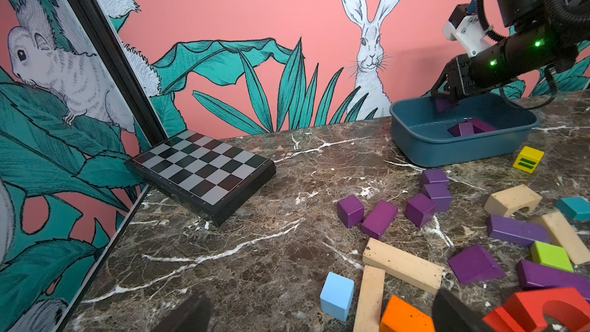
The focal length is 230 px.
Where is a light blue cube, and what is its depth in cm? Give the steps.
Position in the image: (340, 286)
Edges: (321, 291), (351, 301)
Size in pixels = sqrt((351 - 321)**2 + (301 - 291)**2) = 32 px
Physical size ~ 3.2 cm
Depth = focal length * physical size / size in pixels = 230 * 3.2 / 32 = 23.0 cm
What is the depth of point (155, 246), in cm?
33.3
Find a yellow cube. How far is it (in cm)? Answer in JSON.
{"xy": [530, 157], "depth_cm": 38.4}
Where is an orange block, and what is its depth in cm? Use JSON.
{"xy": [405, 325], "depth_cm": 21.1}
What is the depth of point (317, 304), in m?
0.259
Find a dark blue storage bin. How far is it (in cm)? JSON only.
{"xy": [424, 139], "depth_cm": 38.0}
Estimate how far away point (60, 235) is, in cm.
32.4
